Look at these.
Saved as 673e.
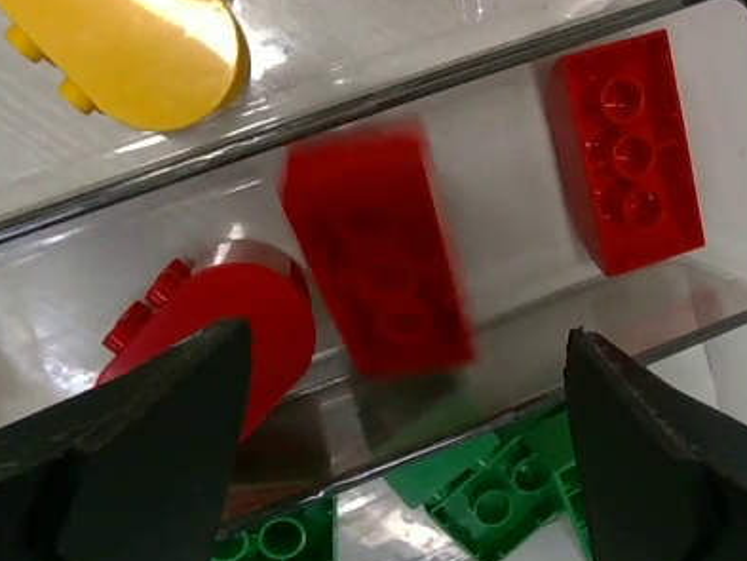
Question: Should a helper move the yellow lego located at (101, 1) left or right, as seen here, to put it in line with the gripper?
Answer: right

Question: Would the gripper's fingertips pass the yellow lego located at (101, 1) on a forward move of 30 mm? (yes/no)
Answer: no

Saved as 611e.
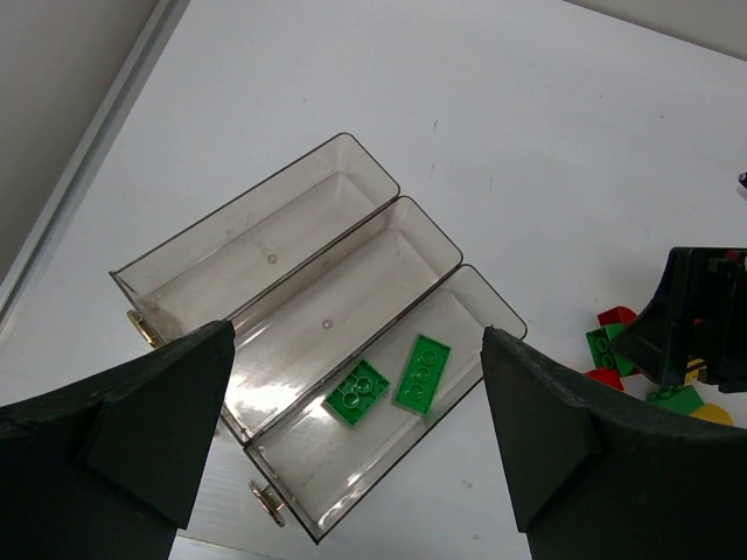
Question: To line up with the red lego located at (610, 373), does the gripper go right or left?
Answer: right

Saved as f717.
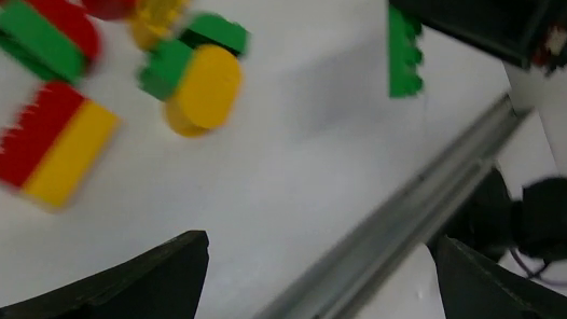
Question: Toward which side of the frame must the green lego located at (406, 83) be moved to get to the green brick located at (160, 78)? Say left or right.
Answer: left

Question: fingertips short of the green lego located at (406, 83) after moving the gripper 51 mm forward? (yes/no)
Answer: yes

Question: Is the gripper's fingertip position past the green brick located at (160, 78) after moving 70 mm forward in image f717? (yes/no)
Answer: no

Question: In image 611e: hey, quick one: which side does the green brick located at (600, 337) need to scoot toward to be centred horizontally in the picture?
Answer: left

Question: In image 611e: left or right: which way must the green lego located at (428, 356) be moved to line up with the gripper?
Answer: left

